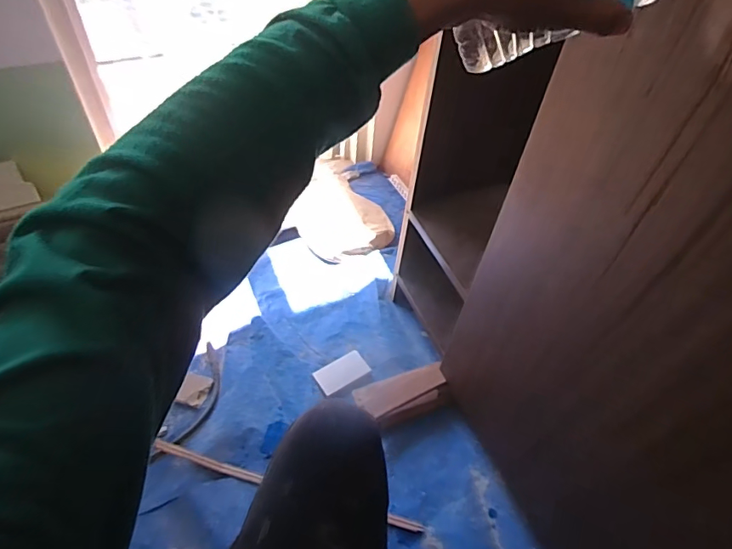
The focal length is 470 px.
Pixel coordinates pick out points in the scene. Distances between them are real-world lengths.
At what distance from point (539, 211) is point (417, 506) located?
2.091 feet

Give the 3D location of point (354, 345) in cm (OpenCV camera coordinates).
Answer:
(-2.7, 17.9, 119.1)

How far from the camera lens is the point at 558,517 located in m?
0.748

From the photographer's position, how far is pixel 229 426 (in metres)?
1.021

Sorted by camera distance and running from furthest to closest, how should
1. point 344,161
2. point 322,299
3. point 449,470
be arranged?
1. point 344,161
2. point 322,299
3. point 449,470

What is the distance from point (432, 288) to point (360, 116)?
823 mm

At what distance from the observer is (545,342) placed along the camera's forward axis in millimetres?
695

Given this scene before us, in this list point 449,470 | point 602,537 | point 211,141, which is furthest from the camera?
point 449,470

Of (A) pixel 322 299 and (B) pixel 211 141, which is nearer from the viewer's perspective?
(B) pixel 211 141

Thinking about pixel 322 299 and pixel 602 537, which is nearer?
pixel 602 537

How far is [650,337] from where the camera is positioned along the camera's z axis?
51.0 centimetres

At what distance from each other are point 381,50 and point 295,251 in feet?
3.580

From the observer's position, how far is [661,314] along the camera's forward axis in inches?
19.22

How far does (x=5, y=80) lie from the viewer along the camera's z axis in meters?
1.284

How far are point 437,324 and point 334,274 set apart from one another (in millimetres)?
350

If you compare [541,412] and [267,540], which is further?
[541,412]

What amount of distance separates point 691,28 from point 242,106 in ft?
1.229

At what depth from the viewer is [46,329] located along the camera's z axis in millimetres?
223

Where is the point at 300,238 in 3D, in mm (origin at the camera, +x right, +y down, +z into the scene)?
(-190, -105, 1380)

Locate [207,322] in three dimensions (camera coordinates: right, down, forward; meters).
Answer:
(-0.384, 0.117, 1.163)

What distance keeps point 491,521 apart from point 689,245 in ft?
2.380

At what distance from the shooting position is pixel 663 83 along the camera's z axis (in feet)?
1.379

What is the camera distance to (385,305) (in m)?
1.265
